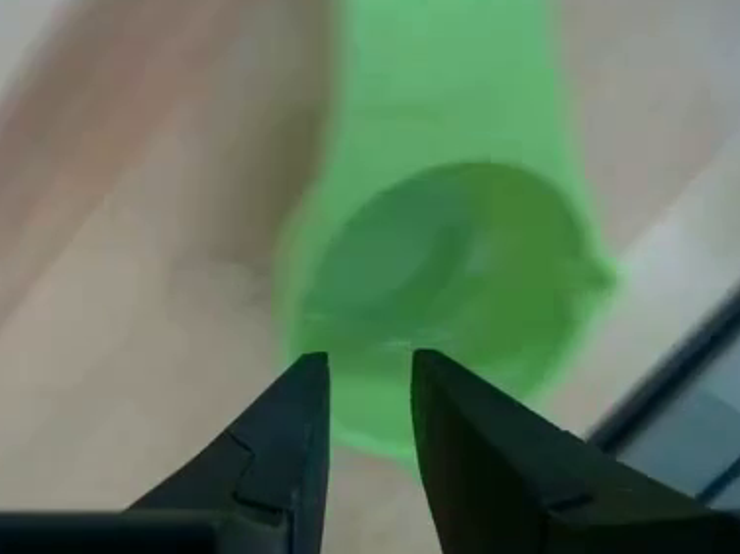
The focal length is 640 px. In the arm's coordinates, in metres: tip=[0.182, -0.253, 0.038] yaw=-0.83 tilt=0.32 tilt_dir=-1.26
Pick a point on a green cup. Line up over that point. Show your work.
Green cup: at (444, 256)
Spot straight below the gripper: (321, 308)
Gap right in the picture ≈ 0.026 m
Gap up in the picture ≈ 0.009 m
Picture right, in the arm's axes = (cos(yaw), sin(yaw)) = (cos(-0.83), sin(-0.83)) = (0.675, -0.738)
Picture up, in the arm's axes = (-sin(yaw), cos(yaw)) = (0.738, 0.675)
Move = gap right × picture right + gap up × picture up = 0.026 × (0.675, -0.738) + 0.009 × (0.738, 0.675) = (0.024, -0.013) m
Target = tip + move = (0.182, -0.253) + (0.024, -0.013) = (0.206, -0.266) m
Length of the move = √(0.024² + (-0.013)²) = 0.027 m
Already lined up (within 0.02 m)? 0.027 ≥ 0.02, so no
